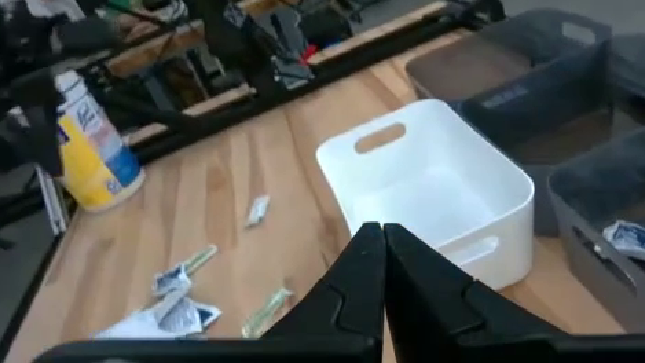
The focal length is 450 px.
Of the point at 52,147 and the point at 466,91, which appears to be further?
the point at 466,91

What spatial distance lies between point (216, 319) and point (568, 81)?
41.8 centimetres

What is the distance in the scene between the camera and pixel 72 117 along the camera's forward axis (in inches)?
24.77

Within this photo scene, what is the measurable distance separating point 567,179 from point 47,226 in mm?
752

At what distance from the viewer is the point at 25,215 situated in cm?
80.7

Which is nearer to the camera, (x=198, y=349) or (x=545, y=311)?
(x=198, y=349)

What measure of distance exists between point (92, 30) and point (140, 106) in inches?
15.88

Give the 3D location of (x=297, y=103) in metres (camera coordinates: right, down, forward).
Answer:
(-0.041, -0.134, 0.770)

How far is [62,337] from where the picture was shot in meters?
0.50

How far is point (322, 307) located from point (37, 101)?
0.38m

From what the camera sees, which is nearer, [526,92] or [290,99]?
[526,92]

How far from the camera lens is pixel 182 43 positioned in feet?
5.45

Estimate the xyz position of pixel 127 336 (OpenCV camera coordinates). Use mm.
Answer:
(-160, 127, 379)

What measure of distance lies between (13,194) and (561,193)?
0.89m

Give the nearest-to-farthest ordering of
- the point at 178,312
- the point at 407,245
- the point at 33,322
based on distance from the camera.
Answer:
the point at 407,245 → the point at 178,312 → the point at 33,322

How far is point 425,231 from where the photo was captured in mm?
417

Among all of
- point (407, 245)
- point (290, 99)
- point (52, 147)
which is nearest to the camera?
point (407, 245)

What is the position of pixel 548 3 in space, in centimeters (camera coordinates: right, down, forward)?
(145.1, -114.5, 274.8)

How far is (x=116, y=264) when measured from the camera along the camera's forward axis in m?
0.57

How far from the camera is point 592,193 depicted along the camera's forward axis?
0.32 m

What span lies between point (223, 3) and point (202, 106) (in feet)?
0.84

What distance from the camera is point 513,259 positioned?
1.053 ft

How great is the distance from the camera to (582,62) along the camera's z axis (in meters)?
0.42
